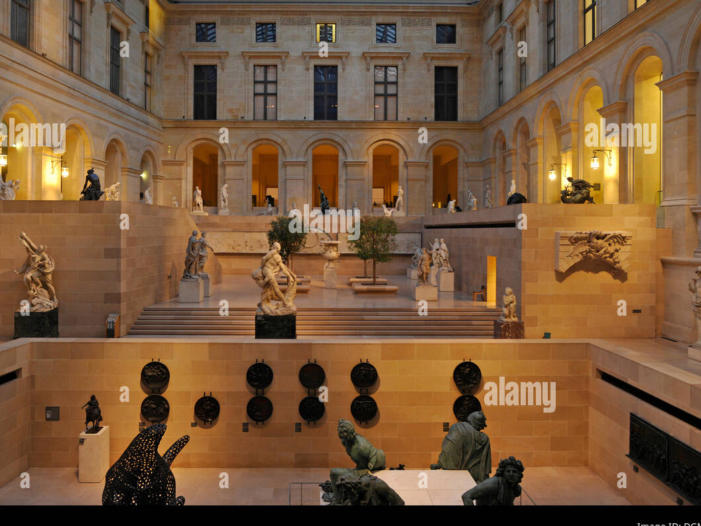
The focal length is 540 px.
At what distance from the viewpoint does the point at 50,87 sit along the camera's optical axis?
67.8 ft

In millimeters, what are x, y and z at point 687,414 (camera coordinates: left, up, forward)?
(-5227, -2358, 8650)

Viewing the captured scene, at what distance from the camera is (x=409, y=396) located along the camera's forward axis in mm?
10935

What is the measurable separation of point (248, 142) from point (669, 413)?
94.6ft

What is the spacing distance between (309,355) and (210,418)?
91.4 inches

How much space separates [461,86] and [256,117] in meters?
13.1

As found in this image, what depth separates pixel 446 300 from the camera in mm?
18017

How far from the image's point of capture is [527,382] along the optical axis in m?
11.1

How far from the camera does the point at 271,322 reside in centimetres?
1228

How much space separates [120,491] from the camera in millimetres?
6911

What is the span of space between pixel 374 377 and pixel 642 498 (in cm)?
497

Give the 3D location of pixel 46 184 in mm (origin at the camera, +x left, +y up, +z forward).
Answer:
(12125, 3143, 20714)

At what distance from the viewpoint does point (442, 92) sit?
3458 centimetres

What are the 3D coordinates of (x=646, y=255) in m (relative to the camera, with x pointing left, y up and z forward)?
(-7.53, 0.19, 14.06)

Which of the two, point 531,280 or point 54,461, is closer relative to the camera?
point 54,461

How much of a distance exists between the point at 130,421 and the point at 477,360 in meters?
7.09

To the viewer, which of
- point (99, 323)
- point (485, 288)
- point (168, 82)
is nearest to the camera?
point (99, 323)

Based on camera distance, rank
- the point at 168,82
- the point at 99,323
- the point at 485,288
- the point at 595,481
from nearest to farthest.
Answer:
the point at 595,481
the point at 99,323
the point at 485,288
the point at 168,82

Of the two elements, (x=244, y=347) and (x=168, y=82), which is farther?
(x=168, y=82)

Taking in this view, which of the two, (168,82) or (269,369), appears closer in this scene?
(269,369)

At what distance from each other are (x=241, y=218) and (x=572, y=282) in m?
16.5

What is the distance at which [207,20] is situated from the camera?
109 ft

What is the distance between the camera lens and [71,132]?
23.4 metres
